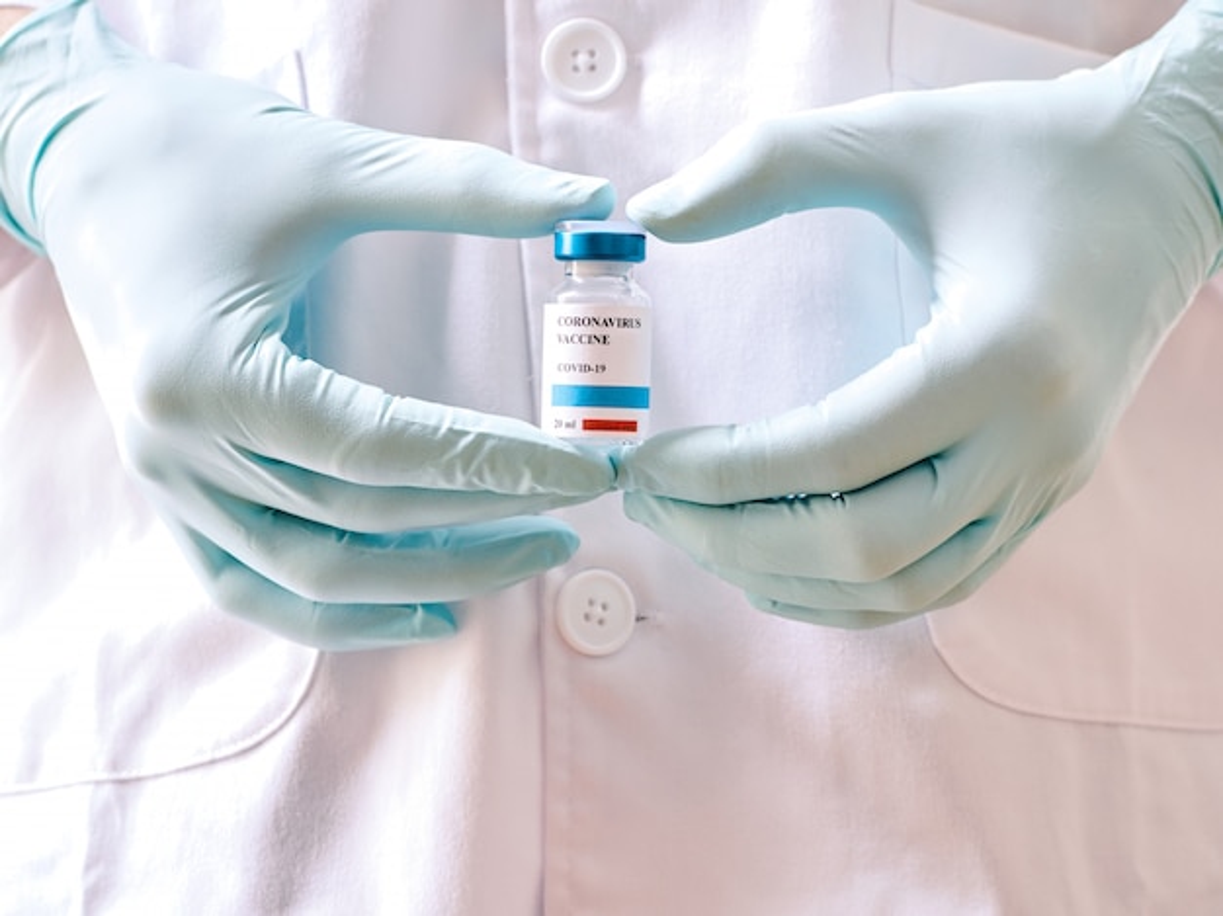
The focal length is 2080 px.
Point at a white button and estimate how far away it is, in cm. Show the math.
Pixel: (585, 59)
Endpoints: (544, 47), (624, 73)
Span in the image = √((624 − 544)² + (73 − 47)²) = 84 px
Actual span ≈ 2.0 cm
Distance = focal length × actual span / span in the image = 2080 × 2.0 / 84 = 49.5 cm
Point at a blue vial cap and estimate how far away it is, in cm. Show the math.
Pixel: (598, 241)
Endpoints: (553, 239), (643, 241)
Span in the image = √((643 − 553)² + (241 − 239)²) = 90 px
Actual span ≈ 2.0 cm
Distance = focal length × actual span / span in the image = 2080 × 2.0 / 90 = 46.2 cm
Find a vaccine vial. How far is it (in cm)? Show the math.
Pixel: (596, 336)
Endpoints: (594, 444), (598, 221)
Span in the image = √((598 − 594)² + (444 − 221)²) = 223 px
Actual span ≈ 4.9 cm
Distance = focal length × actual span / span in the image = 2080 × 4.9 / 223 = 45.7 cm
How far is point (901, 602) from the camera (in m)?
0.480
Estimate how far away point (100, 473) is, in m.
0.537
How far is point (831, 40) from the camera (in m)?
0.494
